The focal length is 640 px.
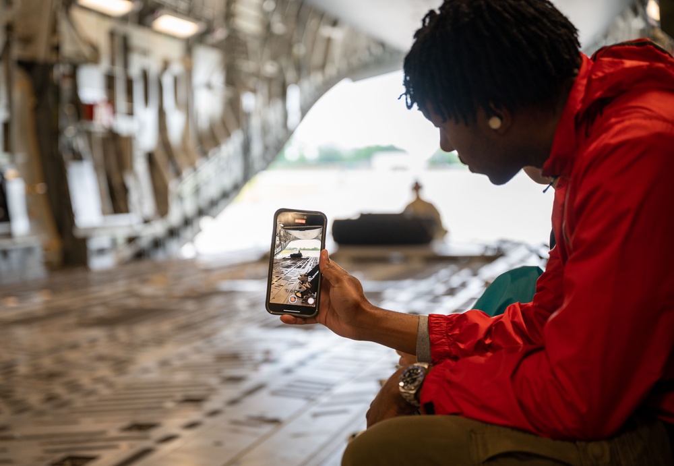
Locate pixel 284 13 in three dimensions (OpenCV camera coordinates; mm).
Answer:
(-1297, -5438, 15953)

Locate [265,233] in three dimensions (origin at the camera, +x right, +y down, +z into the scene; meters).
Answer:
(-1.66, 0.00, 14.86)

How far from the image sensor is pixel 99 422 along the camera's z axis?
113 inches

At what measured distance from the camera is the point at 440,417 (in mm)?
1025

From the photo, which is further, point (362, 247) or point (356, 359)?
point (362, 247)

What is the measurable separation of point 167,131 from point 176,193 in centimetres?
119

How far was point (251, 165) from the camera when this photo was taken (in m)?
15.2

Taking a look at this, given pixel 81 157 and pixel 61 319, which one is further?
pixel 81 157

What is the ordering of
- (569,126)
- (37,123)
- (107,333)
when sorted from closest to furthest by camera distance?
(569,126) < (107,333) < (37,123)

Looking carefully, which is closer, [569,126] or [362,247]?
[569,126]

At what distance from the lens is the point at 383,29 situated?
1836 cm

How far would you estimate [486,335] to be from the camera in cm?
129

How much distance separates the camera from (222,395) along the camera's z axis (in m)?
3.23

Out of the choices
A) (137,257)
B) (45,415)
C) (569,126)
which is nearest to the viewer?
(569,126)

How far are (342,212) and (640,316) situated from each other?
66.5 feet

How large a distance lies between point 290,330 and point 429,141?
11.7 ft

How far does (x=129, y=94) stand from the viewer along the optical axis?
11.2 meters

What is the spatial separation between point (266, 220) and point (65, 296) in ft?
32.0

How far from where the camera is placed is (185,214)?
1281 cm

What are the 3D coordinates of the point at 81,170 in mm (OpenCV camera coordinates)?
(-3946, -967, 9914)

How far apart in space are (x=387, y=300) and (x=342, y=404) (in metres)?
2.88

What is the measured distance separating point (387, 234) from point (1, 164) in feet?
17.6

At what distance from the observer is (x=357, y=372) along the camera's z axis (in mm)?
3584
